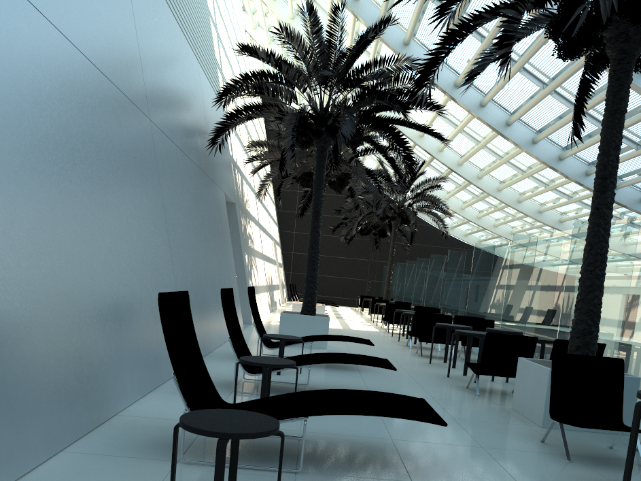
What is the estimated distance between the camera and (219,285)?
462 inches

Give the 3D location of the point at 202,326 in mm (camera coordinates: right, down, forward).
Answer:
(-1881, 1365, 9412)

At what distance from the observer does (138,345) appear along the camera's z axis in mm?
6003

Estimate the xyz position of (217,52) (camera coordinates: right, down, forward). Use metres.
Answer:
(-2.79, -4.97, 17.40)

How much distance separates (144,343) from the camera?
6214 mm

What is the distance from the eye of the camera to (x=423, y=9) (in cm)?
1732

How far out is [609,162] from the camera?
6.83 m

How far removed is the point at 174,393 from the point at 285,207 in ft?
103

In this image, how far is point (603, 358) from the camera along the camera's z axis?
5.55 m

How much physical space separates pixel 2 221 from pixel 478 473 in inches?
146

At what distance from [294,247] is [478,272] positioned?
23.1m

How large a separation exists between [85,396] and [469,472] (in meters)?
3.02

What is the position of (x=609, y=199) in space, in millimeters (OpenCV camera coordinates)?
(3225, -444, 6791)

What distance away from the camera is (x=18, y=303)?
3778 mm

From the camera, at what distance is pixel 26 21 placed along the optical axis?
4.83m

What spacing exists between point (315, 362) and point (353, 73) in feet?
24.7

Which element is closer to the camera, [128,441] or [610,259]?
[128,441]

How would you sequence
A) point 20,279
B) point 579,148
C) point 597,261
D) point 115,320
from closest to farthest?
point 20,279 < point 115,320 < point 597,261 < point 579,148

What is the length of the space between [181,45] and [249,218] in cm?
855

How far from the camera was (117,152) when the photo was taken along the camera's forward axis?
6.52m

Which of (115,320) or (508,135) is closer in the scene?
(115,320)

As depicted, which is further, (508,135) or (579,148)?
(508,135)

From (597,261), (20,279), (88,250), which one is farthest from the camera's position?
(597,261)
